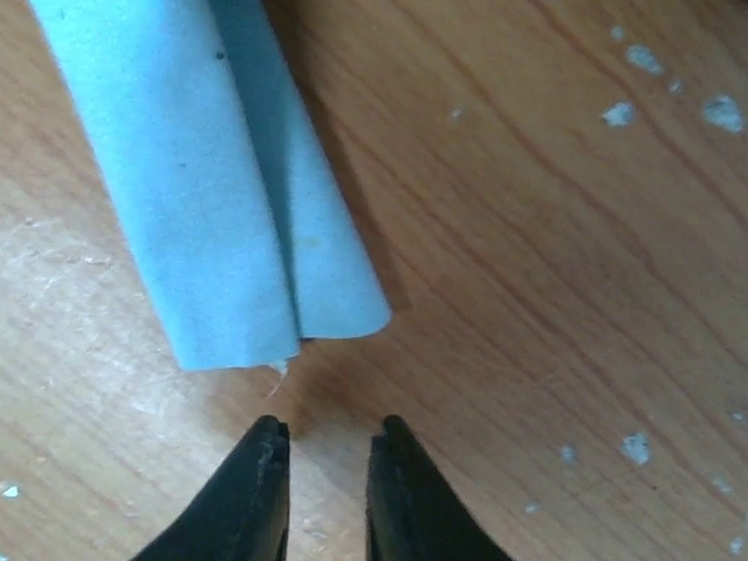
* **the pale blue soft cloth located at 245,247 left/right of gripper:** Left.
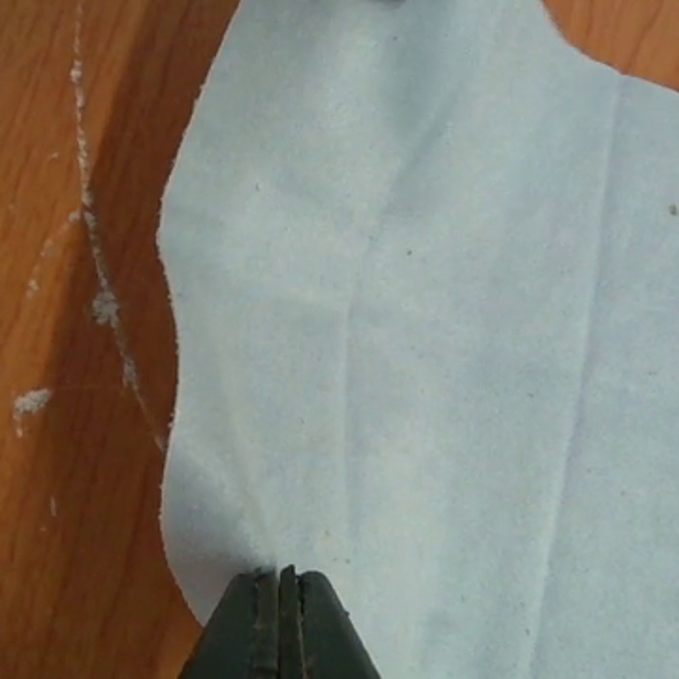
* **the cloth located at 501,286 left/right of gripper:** Right.
